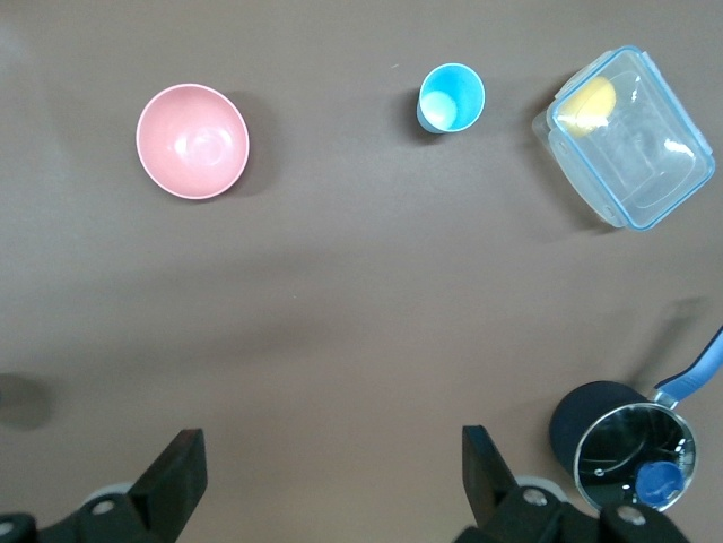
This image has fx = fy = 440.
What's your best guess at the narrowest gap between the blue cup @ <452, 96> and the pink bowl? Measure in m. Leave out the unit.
0.20
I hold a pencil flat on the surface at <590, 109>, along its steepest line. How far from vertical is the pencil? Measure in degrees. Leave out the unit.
78
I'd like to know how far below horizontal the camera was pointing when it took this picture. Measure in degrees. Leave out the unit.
80
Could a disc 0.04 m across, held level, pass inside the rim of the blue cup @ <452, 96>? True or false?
True
